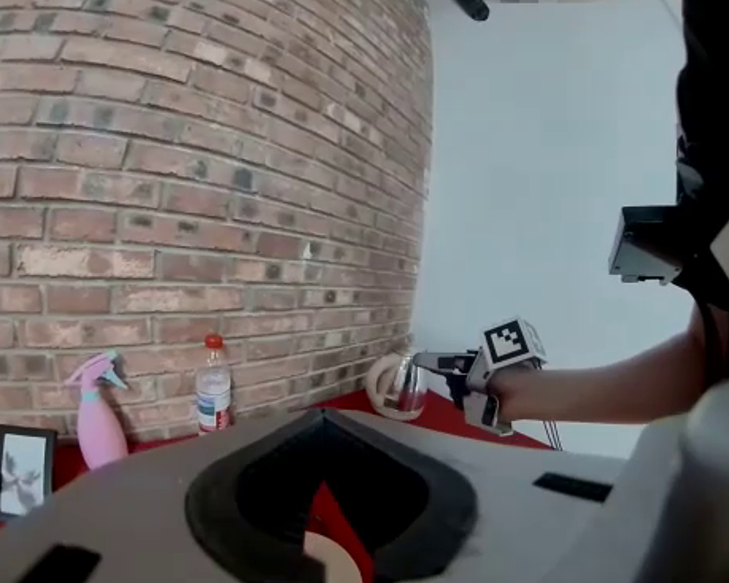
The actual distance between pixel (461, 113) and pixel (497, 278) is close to 64 cm.
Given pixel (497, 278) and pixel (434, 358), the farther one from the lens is pixel (497, 278).
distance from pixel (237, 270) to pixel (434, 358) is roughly 39 cm
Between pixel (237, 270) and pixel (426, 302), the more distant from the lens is pixel (426, 302).
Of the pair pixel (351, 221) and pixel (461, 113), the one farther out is pixel (461, 113).
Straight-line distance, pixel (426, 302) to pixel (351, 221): 46 cm.
